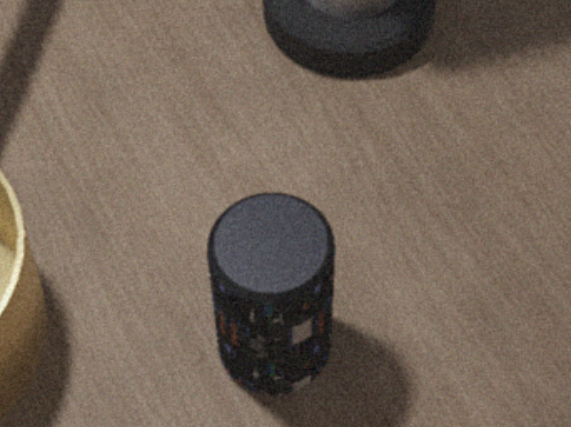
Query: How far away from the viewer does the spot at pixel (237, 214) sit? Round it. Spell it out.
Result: seventy-one centimetres
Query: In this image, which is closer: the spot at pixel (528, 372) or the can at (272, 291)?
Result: the can at (272, 291)
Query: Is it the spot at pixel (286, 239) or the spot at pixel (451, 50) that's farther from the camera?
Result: the spot at pixel (451, 50)
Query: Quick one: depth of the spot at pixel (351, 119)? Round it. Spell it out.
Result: eighty-nine centimetres
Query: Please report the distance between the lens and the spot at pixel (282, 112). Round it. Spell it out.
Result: eighty-nine centimetres
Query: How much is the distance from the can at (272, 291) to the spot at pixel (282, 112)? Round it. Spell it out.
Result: twenty-three centimetres
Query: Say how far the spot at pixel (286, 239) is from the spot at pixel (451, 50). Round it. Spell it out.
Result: twenty-seven centimetres
